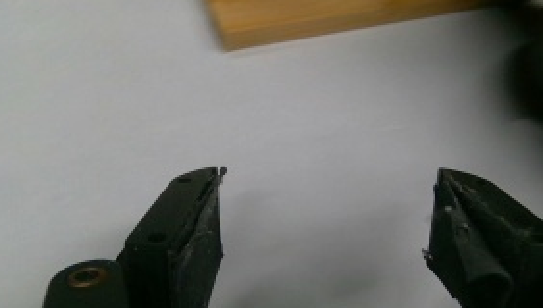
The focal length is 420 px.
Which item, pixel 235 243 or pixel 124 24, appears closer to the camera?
pixel 235 243

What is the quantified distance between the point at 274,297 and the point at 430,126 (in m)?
0.10

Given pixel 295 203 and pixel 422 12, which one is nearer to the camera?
pixel 295 203

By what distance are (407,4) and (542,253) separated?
166 millimetres

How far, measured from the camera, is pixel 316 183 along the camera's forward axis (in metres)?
0.15

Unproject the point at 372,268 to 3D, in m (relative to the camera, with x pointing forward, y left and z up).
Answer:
(0.129, -0.032, -0.036)

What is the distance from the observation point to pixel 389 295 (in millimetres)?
124

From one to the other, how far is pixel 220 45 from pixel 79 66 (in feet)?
0.19

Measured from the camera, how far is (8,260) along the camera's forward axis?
12.2cm

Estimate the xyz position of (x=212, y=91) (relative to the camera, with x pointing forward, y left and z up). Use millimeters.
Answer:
(170, 23, 25)

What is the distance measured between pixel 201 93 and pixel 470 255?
12.1 cm

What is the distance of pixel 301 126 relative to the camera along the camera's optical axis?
16.3cm

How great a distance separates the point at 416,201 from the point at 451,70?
7.8 cm

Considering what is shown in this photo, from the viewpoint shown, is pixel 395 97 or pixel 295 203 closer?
pixel 295 203

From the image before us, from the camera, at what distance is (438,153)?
0.524 ft

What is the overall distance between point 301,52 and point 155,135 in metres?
0.08

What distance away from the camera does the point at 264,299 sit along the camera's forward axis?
0.12 metres

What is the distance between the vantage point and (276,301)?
120 mm

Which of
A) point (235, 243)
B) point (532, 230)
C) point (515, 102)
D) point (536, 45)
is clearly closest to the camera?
point (532, 230)

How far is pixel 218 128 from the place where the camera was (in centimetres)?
15.9

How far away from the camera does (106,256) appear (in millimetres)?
125

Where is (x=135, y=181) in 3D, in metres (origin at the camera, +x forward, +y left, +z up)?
(0.142, 0.045, -0.010)

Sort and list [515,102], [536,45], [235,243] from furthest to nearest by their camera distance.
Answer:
1. [536,45]
2. [515,102]
3. [235,243]
